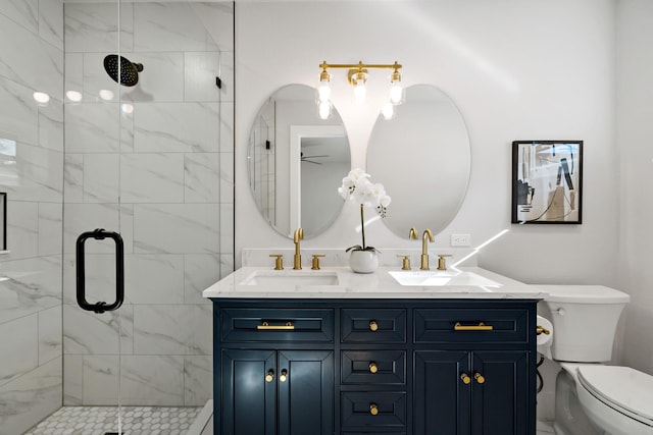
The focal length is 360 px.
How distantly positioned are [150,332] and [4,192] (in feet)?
2.47

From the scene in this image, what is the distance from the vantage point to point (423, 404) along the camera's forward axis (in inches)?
61.7

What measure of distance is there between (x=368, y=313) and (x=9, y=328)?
120 cm

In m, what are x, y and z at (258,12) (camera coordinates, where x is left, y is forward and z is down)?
(0.42, 2.23, -1.27)

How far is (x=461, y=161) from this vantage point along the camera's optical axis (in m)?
2.22

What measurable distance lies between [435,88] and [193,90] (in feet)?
4.64

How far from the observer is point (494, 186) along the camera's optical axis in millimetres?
2238

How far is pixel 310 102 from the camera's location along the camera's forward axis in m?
2.22

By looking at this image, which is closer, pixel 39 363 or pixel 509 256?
pixel 39 363

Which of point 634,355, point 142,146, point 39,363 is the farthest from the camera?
point 634,355

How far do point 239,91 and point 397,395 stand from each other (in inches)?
74.9

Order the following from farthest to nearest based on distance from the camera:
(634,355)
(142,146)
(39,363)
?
(634,355), (142,146), (39,363)

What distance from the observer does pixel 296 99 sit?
7.30 feet

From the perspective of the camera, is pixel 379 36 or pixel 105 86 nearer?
pixel 105 86

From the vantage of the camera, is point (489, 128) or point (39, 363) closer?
point (39, 363)

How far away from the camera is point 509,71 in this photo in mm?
2225

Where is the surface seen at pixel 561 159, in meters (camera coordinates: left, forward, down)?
(-1.44, 2.21, -0.36)

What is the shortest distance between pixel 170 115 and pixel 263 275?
3.17 feet

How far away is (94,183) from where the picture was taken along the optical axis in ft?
3.48

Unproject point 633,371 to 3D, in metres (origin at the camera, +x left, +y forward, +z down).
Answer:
(-1.49, 1.75, 0.75)

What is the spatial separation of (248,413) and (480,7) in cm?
259

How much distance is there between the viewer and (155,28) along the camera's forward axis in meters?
1.43

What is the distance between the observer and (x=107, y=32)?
1131mm
